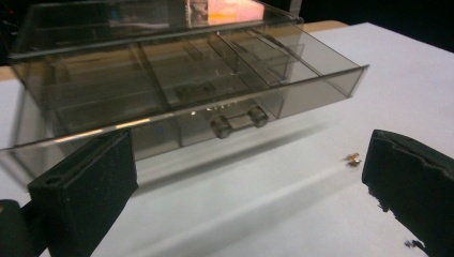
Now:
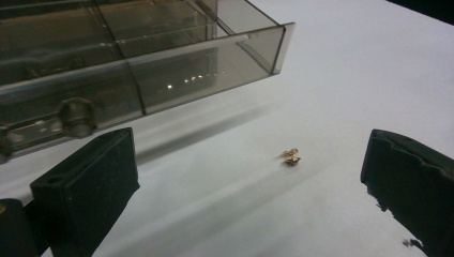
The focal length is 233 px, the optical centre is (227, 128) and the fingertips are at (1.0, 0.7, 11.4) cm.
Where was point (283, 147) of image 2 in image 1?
[345, 152]
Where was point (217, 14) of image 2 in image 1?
[301, 56]
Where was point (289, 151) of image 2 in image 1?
[352, 155]
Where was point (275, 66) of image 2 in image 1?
[351, 93]
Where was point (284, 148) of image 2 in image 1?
[347, 152]
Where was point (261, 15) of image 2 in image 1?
[343, 58]
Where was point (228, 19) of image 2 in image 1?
[311, 60]
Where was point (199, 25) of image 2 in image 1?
[280, 62]
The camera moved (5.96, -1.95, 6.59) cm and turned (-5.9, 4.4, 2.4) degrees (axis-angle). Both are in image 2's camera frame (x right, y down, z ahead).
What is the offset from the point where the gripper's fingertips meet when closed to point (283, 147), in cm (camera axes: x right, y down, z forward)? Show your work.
In image 1: (345, 152)
Lens distortion: small
Corrected for the turn = (345, 152) rotated by (5.9, -4.4, -2.4) degrees = (323, 123)
Disparity in x = 323 - 283 = 40 px
Pixels from centre = 323 - 227 = 96 px
Depth = (focal length * move right - pixels from centre * move ahead) / disparity = (233 * 5.96 - 96 * 6.59) / 40 = (1388.68 - 632.64) / 40 = 756.04 / 40 = 18.9 cm
Right of the camera = (x - centre x) * depth / focal length = (283 - 227) * 18.9 / 233 = 4.5 cm
Down from the camera = (y - centre y) * depth / focal length = (147 - 128) * 18.9 / 233 = 1.5 cm
From the fingertips = (right, down, depth) - fingertips = (4.5, 1.5, 18.9) - (1.0, 0.7, 11.4) = (3.5, 0.8, 7.5) cm
Between the fingers? no
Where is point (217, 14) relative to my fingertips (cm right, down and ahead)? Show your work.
In image 1: (301, 56)
Lens distortion: small
Corrected for the turn = (301, 56) rotated by (5.9, -4.4, -2.4) degrees = (281, 28)
Disparity in x = 281 - 217 = 64 px
Pixels from centre = 281 - 227 = 54 px
Depth = (focal length * move right - pixels from centre * move ahead) / disparity = (233 * 5.96 - 54 * 6.59) / 64 = (1388.68 - 355.86) / 64 = 1032.82 / 64 = 16.1 cm
Right of the camera = (x - centre x) * depth / focal length = (217 - 227) * 16.1 / 233 = -0.7 cm
Down from the camera = (y - centre y) * depth / focal length = (14 - 128) * 16.1 / 233 = -7.9 cm
From the fingertips = (right, down, depth) - fingertips = (-0.7, -7.9, 16.1) - (1.0, 0.7, 11.4) = (-1.7, -8.6, 4.7) cm
Between the fingers? no
